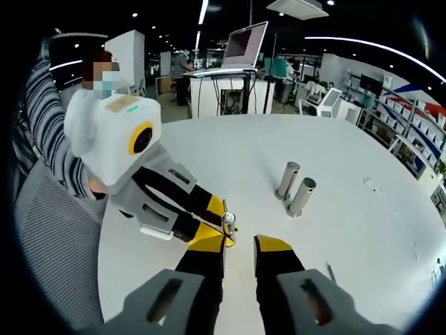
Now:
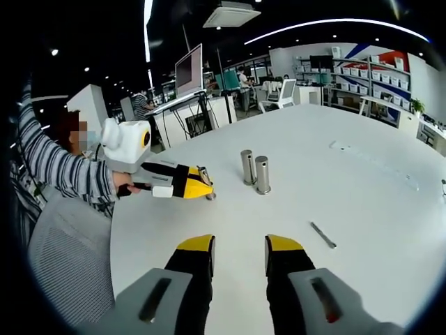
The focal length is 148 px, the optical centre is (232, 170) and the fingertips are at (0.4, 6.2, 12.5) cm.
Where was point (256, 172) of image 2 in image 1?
[296, 192]
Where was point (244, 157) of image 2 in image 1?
[289, 170]
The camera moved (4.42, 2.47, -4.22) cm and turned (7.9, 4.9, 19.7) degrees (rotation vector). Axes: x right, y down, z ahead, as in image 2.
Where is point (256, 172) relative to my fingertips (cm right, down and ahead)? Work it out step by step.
In image 1: (296, 192)
Lens distortion: too large to triangulate
Depth ≈ 23.4 cm
Right of the camera ≈ 3.9 cm
Down from the camera ≈ 0.2 cm
Offset = (right, down, depth) - fingertips = (3.9, 0.2, 23.4) - (0.4, 6.2, 12.5) = (3.5, -6.0, 10.9) cm
Between the fingers? no
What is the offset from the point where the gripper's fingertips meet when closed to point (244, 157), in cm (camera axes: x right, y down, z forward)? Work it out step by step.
In image 1: (289, 170)
Lens distortion: too large to triangulate
Depth ≈ 24.8 cm
Right of the camera ≈ 2.1 cm
Down from the camera ≈ -2.3 cm
Offset = (right, down, depth) - fingertips = (2.1, -2.3, 24.8) - (0.4, 6.2, 12.5) = (1.7, -8.5, 12.3) cm
Between the fingers? no
